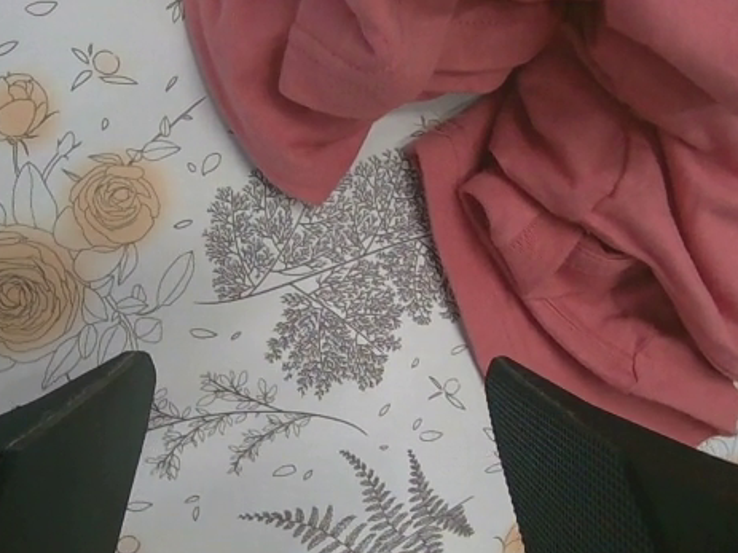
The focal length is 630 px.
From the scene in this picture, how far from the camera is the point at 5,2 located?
177mm

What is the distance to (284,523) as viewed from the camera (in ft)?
0.736

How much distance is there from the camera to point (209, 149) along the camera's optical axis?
0.668ft

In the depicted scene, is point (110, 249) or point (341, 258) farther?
point (341, 258)

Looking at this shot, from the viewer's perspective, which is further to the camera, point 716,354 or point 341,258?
point 716,354

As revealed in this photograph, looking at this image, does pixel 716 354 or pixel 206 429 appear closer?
pixel 206 429

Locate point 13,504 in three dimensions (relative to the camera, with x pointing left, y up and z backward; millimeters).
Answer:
(48, -31, -79)

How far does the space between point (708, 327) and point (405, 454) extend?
0.409 ft

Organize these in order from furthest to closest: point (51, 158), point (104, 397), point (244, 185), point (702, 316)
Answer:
1. point (702, 316)
2. point (244, 185)
3. point (51, 158)
4. point (104, 397)

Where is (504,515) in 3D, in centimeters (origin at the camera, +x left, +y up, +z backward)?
(-5.6, -10.0, -26.3)

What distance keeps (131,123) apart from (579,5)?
151 mm

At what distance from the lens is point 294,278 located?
21.9cm

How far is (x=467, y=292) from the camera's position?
0.790 feet

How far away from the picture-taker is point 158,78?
19.6cm

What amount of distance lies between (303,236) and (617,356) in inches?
5.50

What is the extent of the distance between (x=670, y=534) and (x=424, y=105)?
0.610 feet

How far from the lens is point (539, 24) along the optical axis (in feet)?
0.669

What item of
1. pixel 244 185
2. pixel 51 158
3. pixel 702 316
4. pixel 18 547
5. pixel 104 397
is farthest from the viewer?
pixel 702 316

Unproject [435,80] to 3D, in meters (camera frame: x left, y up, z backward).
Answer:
(-0.021, 0.063, -0.205)

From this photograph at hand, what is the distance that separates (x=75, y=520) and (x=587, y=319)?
21.2 centimetres

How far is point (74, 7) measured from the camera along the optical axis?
0.184 metres

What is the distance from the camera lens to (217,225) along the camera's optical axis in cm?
20.7

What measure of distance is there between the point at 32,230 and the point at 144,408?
0.082 meters
